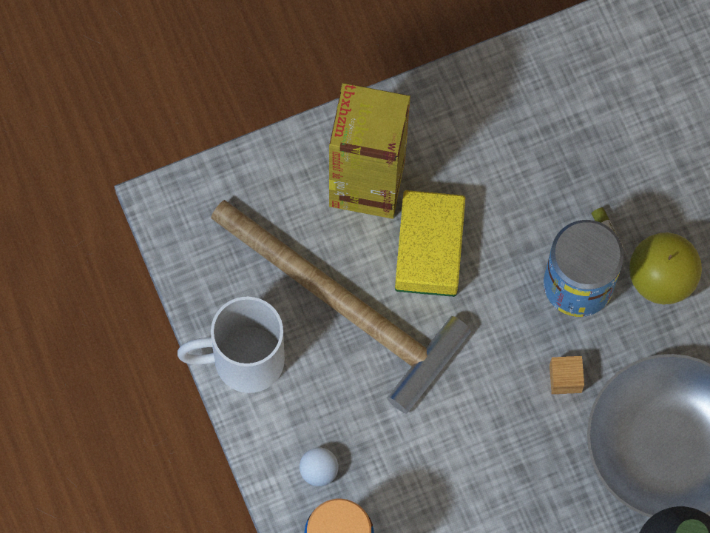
is the can located at 583,268 closer than 5 meters to the camera
Answer yes or no.
Yes
Could you estimate how far the ball located at 319,466 is from the camera? Measure in m. Tell me briefly.
I'd estimate 2.87 meters.
what is distance between the ball located at 319,466 and the block located at 566,374
Measure in m. Tell me briefly.
About 0.27 meters apart.
How far is the hammer located at 353,309 away from the spot at pixel 657,284? Measure in m. Tell me briefly.
roughly 0.32 meters
